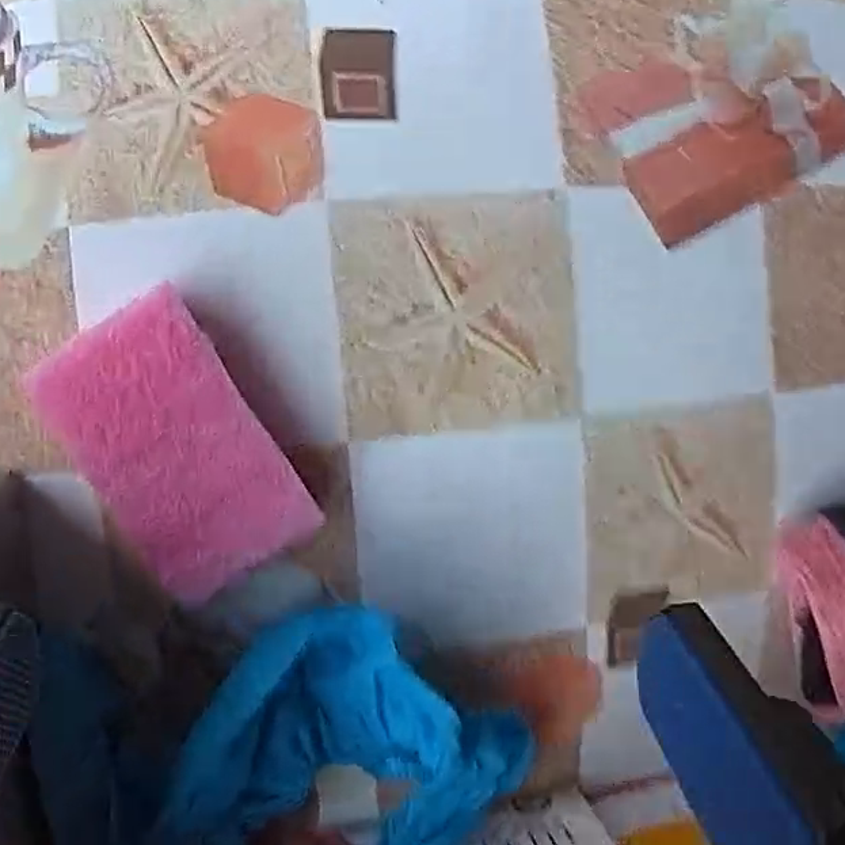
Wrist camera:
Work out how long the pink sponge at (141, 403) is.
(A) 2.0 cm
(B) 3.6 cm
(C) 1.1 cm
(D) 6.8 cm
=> (D) 6.8 cm
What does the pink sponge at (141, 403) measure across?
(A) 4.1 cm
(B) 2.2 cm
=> (A) 4.1 cm
